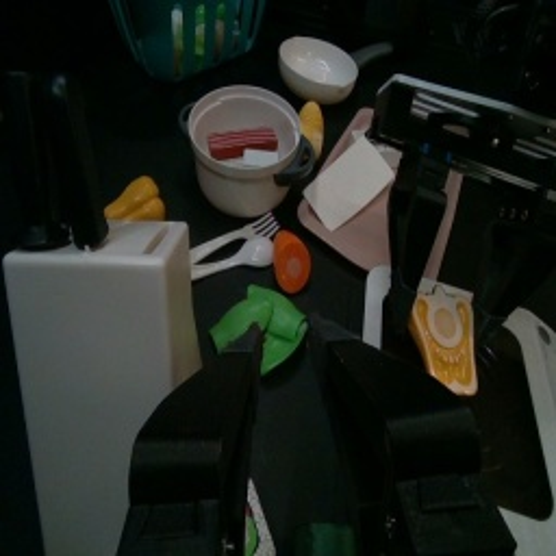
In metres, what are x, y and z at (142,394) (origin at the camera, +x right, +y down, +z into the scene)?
(-0.059, 0.037, 0.146)

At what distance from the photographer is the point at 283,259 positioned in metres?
0.283

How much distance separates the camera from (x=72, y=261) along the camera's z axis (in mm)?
131

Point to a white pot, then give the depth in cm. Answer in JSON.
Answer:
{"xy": [242, 187], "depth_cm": 29.8}

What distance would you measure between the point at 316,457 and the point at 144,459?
17.8cm

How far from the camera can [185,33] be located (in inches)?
15.31

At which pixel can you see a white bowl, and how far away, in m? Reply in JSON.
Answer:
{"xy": [320, 64], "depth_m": 0.450}

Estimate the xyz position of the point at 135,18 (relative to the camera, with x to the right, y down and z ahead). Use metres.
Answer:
(-0.162, -0.223, 0.382)

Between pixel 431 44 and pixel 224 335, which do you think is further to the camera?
pixel 431 44

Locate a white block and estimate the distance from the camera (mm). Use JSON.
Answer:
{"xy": [98, 329], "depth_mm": 138}

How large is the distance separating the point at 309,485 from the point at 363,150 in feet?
0.829

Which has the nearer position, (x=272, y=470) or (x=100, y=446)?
(x=100, y=446)

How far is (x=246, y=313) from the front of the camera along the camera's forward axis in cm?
26.7

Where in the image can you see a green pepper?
(266, 329)

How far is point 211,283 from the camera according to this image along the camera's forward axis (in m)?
0.288

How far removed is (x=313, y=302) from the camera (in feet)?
0.943

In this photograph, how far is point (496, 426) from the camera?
0.730 feet

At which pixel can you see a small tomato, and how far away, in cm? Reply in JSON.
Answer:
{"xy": [289, 263], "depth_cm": 28.4}

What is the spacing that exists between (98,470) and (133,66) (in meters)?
0.408

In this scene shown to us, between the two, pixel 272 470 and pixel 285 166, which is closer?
pixel 272 470

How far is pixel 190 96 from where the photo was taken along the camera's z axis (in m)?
0.417

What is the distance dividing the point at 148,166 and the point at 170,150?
0.028 m
